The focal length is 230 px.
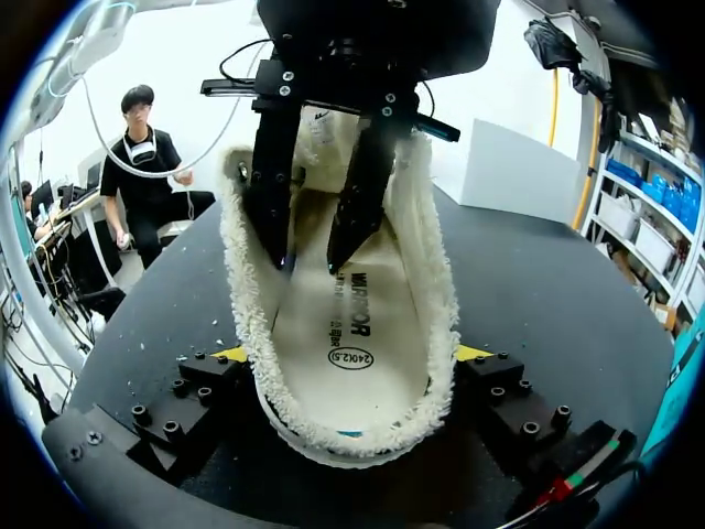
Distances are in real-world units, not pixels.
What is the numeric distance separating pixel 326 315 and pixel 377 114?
0.099 m

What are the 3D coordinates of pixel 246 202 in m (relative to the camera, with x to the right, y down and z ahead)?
(-0.055, -0.031, 0.107)

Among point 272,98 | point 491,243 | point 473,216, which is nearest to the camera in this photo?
point 272,98

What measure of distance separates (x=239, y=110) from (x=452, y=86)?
4.492ft

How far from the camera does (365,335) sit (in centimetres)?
10.3

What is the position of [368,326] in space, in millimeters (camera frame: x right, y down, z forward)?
(7, 31, 108)

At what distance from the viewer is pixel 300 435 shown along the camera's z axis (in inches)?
1.93

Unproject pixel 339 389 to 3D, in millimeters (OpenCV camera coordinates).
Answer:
(-5, 47, 77)

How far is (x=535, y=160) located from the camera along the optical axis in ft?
0.911

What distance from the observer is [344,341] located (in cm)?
10.0

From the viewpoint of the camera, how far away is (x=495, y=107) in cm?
114.6

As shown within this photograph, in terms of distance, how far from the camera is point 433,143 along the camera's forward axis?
416mm

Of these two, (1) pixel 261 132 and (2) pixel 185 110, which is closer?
(1) pixel 261 132

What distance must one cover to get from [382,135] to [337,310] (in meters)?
0.089

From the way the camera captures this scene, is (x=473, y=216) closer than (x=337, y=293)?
No

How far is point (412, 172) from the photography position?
98 millimetres

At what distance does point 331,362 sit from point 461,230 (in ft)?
0.742

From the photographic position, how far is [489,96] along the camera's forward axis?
110.2cm

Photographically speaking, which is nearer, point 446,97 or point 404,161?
point 404,161

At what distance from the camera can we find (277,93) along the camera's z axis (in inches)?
3.10

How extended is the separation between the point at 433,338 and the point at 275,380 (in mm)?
53

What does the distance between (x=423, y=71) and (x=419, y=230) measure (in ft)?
0.238

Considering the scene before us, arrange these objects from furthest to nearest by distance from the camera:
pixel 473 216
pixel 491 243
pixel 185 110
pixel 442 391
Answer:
1. pixel 185 110
2. pixel 473 216
3. pixel 491 243
4. pixel 442 391
